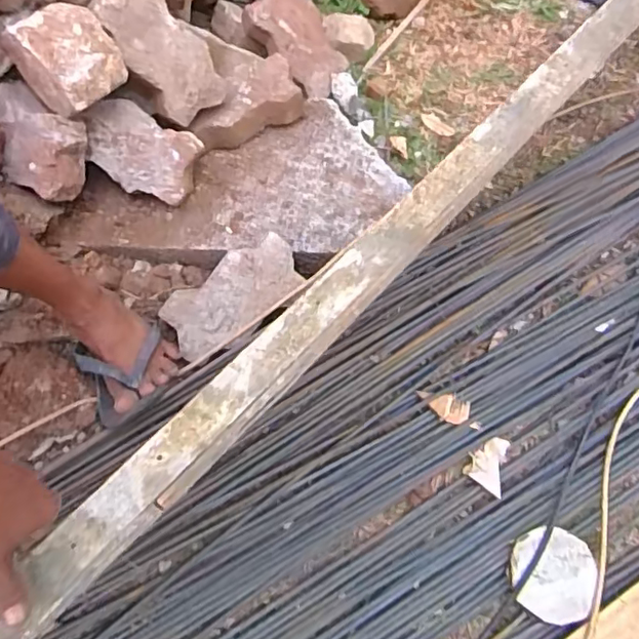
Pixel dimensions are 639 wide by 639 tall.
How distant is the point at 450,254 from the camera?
0.897 m

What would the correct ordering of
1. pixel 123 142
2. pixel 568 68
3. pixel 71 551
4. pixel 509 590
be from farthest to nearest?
pixel 123 142 → pixel 509 590 → pixel 568 68 → pixel 71 551

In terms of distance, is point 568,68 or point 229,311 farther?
point 229,311

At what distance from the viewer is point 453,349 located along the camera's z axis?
88.7 cm

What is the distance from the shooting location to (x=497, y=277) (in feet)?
2.948

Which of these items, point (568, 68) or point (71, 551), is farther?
point (568, 68)

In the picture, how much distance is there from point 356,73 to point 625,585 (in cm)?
92.8

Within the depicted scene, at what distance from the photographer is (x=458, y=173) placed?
0.602 m

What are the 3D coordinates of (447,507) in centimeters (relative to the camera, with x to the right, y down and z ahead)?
(16.9, 24.6, 80.9)

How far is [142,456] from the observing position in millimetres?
490

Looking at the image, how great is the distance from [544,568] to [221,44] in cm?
91.8

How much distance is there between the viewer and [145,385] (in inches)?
32.17

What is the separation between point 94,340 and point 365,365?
0.372 m

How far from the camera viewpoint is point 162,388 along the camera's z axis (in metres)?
0.804

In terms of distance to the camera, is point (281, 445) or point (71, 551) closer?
point (71, 551)

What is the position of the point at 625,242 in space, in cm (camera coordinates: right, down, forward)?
(49.4, -12.5, 95.7)

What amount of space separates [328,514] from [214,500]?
14.9 centimetres

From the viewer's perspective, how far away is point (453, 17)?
46.44 inches

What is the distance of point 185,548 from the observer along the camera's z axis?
2.558ft

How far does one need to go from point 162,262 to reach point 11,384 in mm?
270

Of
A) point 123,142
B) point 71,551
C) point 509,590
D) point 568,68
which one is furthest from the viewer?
point 123,142

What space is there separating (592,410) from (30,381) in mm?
774

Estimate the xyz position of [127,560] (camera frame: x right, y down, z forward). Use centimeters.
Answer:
(-23.9, 29.9, 77.4)
